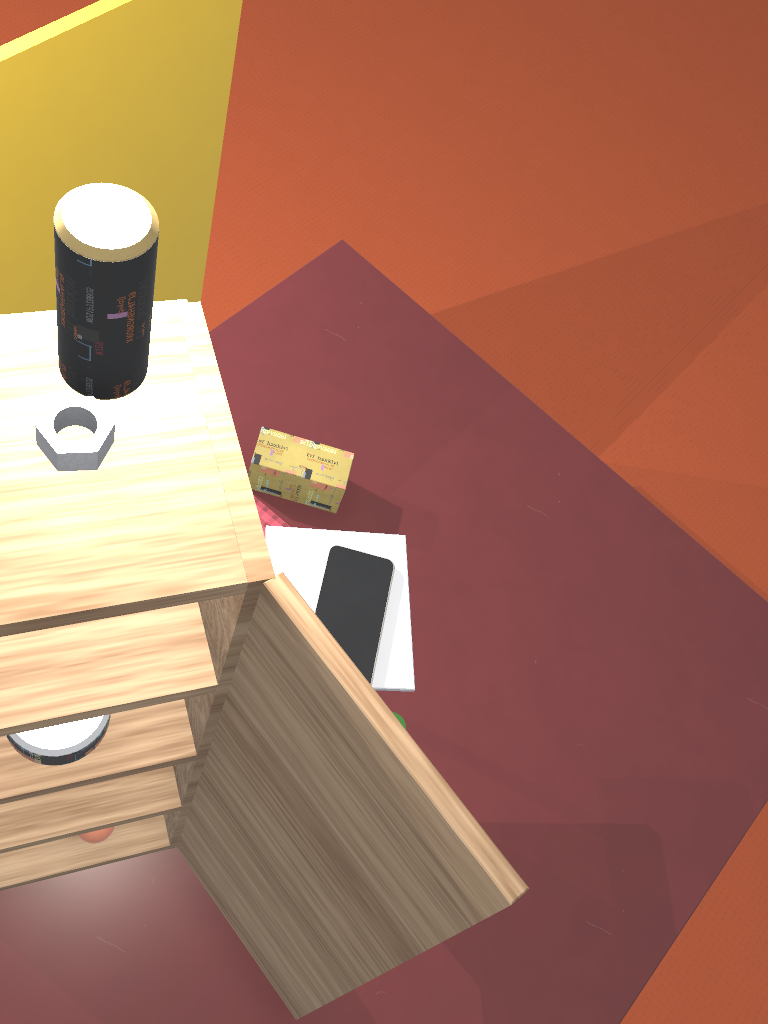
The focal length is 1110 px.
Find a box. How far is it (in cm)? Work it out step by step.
Pixel: (299, 470)
Endpoints: (253, 456), (346, 484)
Size in the image = sqrt((346 - 253)**2 + (484 - 456)**2) = 97 px
Real size ~ 12.5 cm
Depth = focal length * real size / size in the image = 1110 * 12.5 / 97 = 143.0 cm
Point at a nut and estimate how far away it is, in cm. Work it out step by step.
Pixel: (75, 416)
Endpoints: (36, 435), (114, 431)
Size in the image = sqrt((114 - 36)**2 + (435 - 431)**2) = 78 px
Real size ~ 4.3 cm
Depth = focal length * real size / size in the image = 1110 * 4.3 / 78 = 61.2 cm
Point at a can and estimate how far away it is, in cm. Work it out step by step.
Pixel: (104, 288)
Endpoints: (56, 291), (153, 291)
Size in the image = 153 - 56 = 97 px
Real size ~ 5.1 cm
Depth = focal length * real size / size in the image = 1110 * 5.1 / 97 = 58.4 cm
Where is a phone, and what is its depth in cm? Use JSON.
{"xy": [355, 602], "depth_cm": 119.2}
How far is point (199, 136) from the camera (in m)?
1.74
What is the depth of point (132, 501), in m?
0.65
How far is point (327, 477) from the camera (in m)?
1.44
